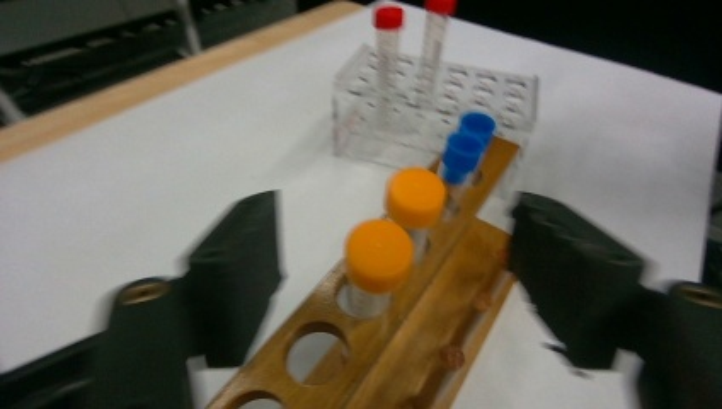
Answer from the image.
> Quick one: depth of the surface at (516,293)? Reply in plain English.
The camera is 24.5 cm from the surface at (516,293).
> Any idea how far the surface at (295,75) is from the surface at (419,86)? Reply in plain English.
About 20.4 cm.
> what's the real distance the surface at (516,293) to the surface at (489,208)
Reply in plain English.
They're about 7.8 cm apart.
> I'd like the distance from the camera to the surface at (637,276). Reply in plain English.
I'd estimate 6.2 cm.
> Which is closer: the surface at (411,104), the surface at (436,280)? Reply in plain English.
The closer one is the surface at (436,280).
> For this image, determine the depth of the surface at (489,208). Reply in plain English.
Roughly 30.0 cm.
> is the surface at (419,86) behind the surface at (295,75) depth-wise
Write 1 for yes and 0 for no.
0
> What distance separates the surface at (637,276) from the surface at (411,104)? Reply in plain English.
Somewhere around 23.6 cm.
